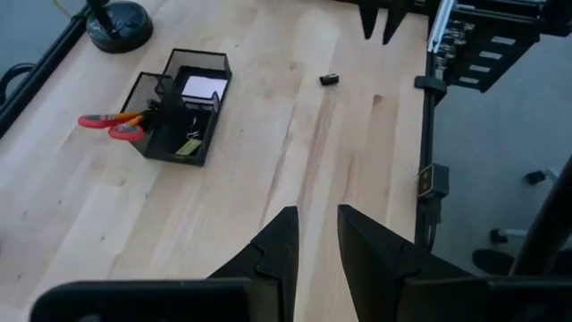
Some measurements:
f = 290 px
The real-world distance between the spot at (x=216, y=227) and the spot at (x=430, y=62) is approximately 52.2 centimeters.
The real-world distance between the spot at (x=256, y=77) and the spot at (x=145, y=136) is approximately 24.1 centimeters.
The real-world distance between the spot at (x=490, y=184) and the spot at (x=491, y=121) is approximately 38.4 centimeters.
